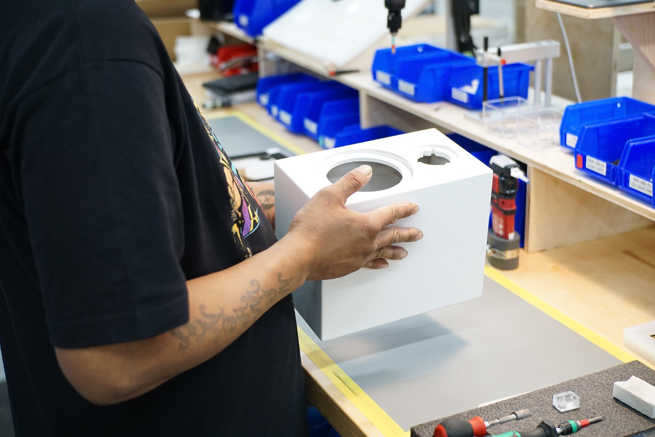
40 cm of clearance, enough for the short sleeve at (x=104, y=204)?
Yes
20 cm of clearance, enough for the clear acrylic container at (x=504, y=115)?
Yes
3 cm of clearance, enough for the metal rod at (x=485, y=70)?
Yes
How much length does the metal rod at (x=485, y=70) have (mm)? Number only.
129
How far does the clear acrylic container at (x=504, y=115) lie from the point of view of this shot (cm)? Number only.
180.2
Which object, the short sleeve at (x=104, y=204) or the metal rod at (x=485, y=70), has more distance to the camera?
metal rod
